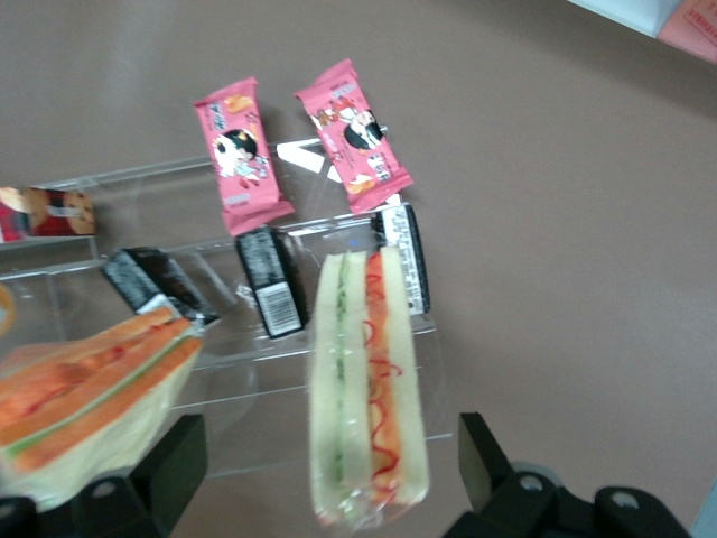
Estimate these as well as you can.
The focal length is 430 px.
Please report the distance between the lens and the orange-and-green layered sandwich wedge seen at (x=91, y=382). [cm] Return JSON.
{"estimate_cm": 21.2}

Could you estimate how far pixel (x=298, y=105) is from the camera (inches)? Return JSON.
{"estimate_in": 16.5}

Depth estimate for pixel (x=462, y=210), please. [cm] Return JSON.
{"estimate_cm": 42.7}

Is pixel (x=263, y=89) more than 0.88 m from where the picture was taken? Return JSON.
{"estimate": false}

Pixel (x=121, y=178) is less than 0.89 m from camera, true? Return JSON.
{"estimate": true}

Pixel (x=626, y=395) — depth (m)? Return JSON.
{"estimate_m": 0.438}

